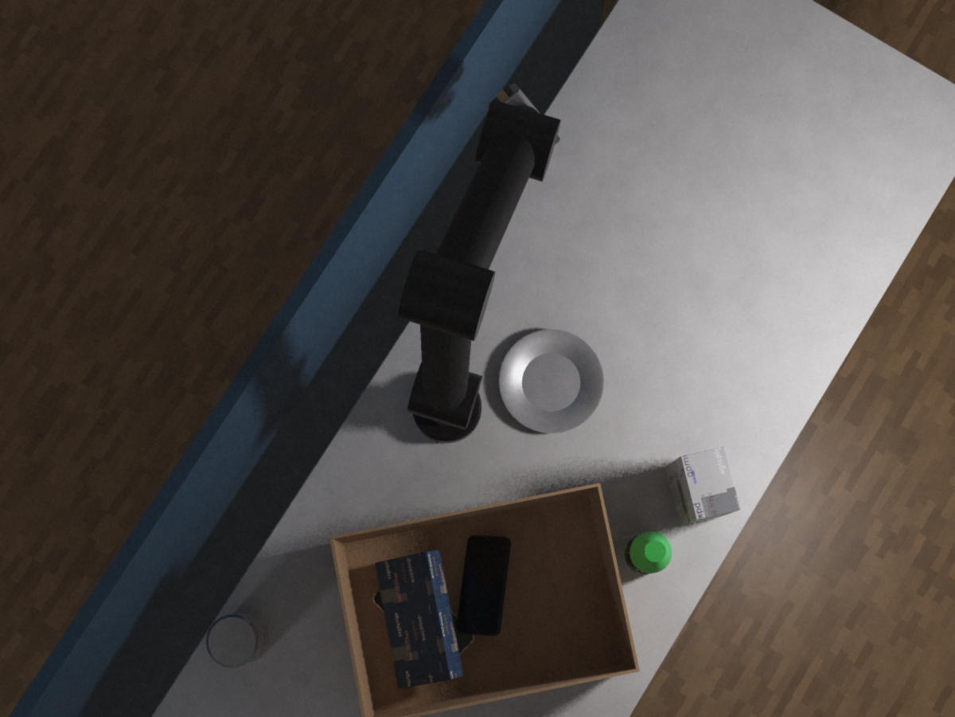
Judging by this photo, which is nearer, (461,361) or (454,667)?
(461,361)

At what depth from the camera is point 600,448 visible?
225.5 centimetres

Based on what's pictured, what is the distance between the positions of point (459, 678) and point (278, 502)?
2.149 ft

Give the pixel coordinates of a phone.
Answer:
(483, 585)

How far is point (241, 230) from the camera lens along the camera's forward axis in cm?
298.6

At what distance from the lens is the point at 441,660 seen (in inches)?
83.96

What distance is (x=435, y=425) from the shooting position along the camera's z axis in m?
2.226

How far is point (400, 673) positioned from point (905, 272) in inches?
55.10

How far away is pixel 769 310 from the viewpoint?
7.510ft

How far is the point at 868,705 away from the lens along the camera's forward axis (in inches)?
111.83

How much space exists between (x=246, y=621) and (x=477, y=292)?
0.758m

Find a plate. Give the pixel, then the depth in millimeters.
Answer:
[551,381], 2267 millimeters

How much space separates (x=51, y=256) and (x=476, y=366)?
3.665ft

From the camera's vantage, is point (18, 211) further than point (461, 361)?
Yes

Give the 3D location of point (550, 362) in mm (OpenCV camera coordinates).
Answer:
(110, 5, 2272)

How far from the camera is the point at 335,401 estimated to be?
2.654 metres

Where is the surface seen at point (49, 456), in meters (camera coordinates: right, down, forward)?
(-0.829, 0.189, 2.915)

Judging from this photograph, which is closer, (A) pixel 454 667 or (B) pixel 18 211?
(A) pixel 454 667

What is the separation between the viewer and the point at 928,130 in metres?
2.334
